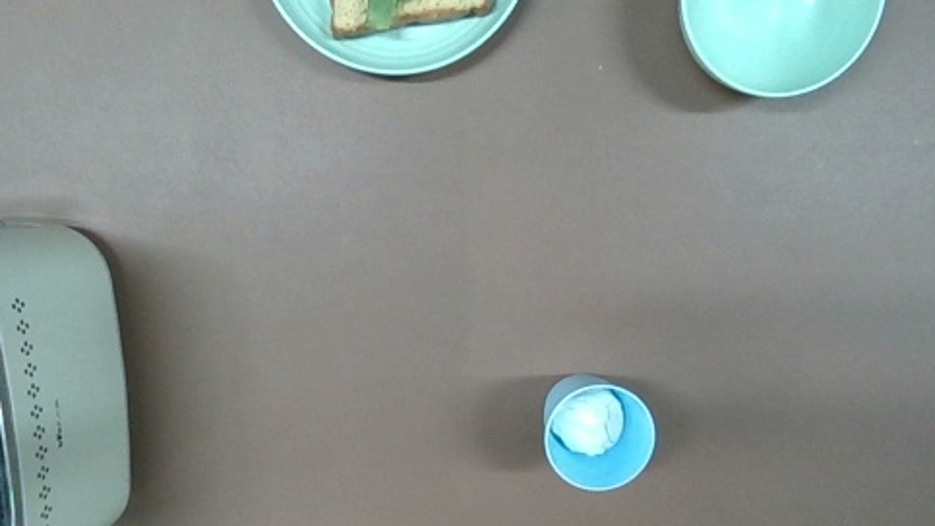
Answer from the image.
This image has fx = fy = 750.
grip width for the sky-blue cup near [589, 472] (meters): 0.085
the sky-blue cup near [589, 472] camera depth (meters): 0.548
